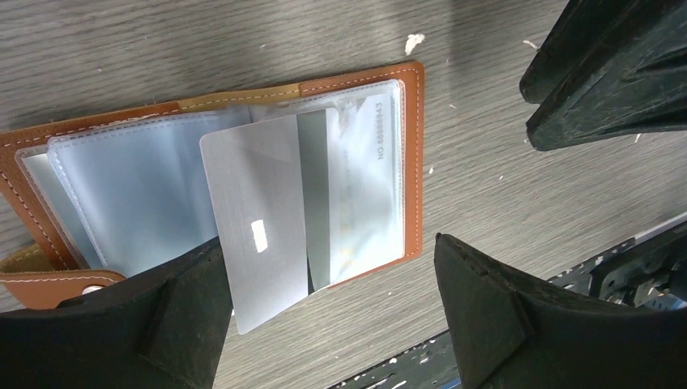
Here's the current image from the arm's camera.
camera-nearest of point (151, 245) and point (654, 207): Point (151, 245)
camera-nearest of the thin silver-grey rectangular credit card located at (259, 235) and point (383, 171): The thin silver-grey rectangular credit card located at (259, 235)
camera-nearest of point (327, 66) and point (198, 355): Point (198, 355)
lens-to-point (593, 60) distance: 0.10 meters
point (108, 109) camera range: 0.12 meters
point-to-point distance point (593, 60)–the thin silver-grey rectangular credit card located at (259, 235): 0.12 meters
